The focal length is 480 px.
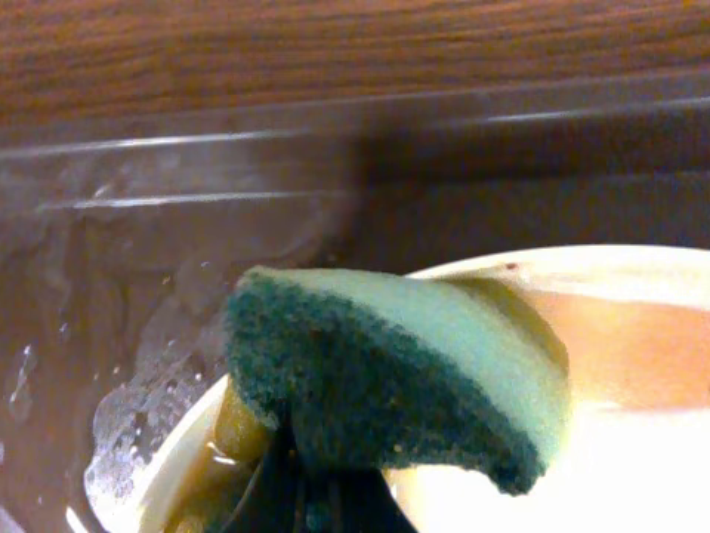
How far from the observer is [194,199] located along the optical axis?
0.327 ft

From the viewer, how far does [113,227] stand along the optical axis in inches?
4.04

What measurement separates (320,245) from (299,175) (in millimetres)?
15

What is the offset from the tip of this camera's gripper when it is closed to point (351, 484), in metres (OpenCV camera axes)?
(0.007, -0.005, -0.032)

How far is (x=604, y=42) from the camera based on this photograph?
9.0cm

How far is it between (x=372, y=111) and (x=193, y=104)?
3.7cm

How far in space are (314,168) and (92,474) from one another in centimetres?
9.1

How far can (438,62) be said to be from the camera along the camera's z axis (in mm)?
93

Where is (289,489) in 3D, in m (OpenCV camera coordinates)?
(-0.009, 0.029, 0.062)

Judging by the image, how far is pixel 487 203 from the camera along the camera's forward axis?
96mm

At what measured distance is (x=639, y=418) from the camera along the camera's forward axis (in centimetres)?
9.8

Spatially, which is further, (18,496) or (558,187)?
(18,496)

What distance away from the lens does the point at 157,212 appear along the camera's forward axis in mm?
101

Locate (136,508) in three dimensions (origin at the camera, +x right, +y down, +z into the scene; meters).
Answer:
(-0.052, 0.058, 0.110)

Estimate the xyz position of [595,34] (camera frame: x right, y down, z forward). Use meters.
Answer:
(0.044, -0.042, 0.090)

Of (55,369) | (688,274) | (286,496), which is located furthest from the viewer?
(55,369)

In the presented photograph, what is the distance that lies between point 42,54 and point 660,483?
0.157 metres

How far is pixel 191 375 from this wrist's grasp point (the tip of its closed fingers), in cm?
3.3

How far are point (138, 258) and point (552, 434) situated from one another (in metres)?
0.092

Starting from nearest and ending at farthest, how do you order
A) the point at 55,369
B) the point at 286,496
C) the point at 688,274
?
the point at 286,496 < the point at 688,274 < the point at 55,369

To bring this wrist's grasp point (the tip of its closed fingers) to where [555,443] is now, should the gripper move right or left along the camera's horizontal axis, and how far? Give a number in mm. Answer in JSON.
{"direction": "right", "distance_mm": 46}

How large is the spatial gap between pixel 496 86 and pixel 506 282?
0.121ft

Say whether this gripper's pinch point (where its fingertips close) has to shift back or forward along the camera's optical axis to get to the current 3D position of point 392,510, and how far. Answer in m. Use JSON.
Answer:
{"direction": "back", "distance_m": 0.037}

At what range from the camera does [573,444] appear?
0.329ft

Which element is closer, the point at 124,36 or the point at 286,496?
the point at 286,496

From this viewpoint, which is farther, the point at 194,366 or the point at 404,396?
the point at 194,366

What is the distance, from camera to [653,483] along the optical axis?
10.1 centimetres
